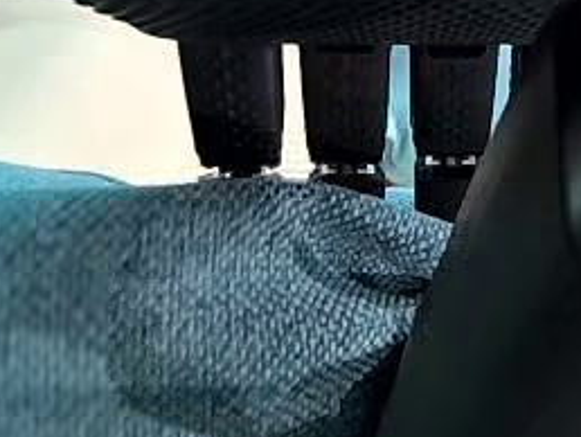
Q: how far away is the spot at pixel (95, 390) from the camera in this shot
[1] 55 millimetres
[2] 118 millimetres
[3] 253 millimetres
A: [2]
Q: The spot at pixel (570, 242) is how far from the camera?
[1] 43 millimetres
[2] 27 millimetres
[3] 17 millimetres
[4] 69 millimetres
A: [4]
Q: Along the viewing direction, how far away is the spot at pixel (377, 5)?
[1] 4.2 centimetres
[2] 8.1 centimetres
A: [2]
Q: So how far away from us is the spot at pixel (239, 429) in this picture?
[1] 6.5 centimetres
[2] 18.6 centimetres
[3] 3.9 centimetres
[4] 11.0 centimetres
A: [4]
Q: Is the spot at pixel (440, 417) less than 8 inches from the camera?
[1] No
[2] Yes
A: [2]
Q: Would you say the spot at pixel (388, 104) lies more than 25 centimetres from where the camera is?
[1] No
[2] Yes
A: [1]
